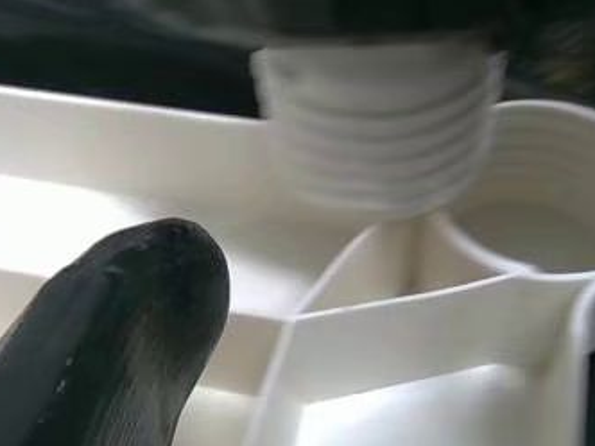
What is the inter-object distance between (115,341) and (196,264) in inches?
0.93

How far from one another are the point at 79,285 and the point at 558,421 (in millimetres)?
123

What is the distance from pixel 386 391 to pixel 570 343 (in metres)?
0.046

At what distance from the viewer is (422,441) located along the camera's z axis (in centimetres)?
17.2

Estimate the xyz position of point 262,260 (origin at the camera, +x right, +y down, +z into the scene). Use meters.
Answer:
(-0.010, 0.011, 0.213)

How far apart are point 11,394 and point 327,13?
2.21 inches

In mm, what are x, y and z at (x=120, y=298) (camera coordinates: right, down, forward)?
(-17, 7, 74)

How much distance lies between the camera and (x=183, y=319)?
0.088 m

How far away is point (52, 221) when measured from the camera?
0.233 meters

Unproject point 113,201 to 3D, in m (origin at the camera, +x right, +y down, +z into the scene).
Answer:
(-0.057, -0.007, 0.237)

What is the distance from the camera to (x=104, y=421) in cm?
6.6

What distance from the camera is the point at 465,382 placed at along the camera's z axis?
179 mm

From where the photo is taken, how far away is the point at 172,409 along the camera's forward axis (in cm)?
8.6

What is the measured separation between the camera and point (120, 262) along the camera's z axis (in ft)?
0.264

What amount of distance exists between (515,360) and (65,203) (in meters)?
0.145

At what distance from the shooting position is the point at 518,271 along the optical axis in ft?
0.534

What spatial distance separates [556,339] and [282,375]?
65 mm

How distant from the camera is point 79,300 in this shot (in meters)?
0.072
